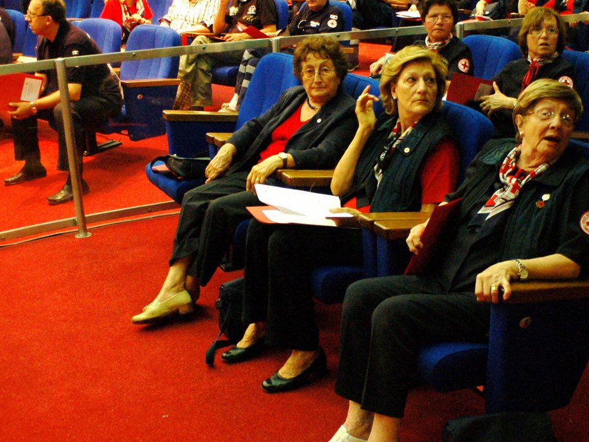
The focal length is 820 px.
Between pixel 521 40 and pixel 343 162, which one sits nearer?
pixel 343 162

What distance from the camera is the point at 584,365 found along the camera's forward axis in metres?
2.10

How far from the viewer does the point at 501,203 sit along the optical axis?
219 cm

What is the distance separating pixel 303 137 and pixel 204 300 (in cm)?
79

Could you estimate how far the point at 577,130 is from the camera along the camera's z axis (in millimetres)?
3578

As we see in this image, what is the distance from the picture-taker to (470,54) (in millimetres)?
3958

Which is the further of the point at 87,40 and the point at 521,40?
the point at 87,40

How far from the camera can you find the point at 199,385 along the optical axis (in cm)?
271

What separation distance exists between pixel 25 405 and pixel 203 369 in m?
0.57

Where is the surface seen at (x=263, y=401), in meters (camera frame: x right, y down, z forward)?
(-0.10, 0.57, 2.60)

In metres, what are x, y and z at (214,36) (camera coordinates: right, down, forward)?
(-0.57, -1.32, 5.97)

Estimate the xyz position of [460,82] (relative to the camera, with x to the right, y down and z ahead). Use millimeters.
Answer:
(760, -632, 3716)

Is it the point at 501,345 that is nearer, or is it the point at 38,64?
the point at 501,345

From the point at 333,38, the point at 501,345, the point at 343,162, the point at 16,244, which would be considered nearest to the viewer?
the point at 501,345

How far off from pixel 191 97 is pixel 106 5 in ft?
9.30

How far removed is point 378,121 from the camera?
114 inches

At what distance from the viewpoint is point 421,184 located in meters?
2.57

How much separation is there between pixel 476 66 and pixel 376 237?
2.03 m

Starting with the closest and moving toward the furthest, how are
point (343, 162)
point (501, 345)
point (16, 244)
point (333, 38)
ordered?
point (501, 345) < point (343, 162) < point (333, 38) < point (16, 244)

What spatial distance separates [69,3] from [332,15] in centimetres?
299

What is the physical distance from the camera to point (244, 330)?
290cm

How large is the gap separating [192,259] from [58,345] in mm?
573

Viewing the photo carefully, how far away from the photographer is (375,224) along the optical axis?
2372 mm
